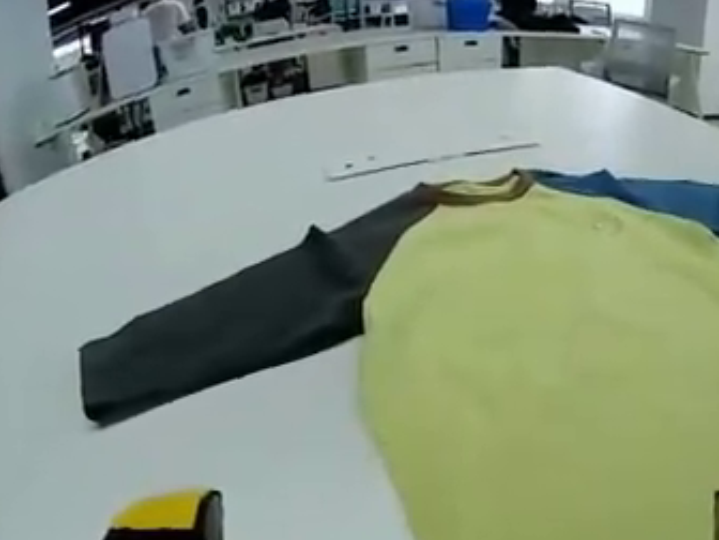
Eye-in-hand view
The surface at (431, 28) is at a depth of 261 cm.
Along the camera's viewing axis, the surface at (645, 168) is 50 cm out.
The Euclidean distance from the surface at (645, 168) to the surface at (339, 121) measures 52 cm.
Between the surface at (112, 320) and the surface at (272, 446), the lens is nearest to the surface at (272, 446).
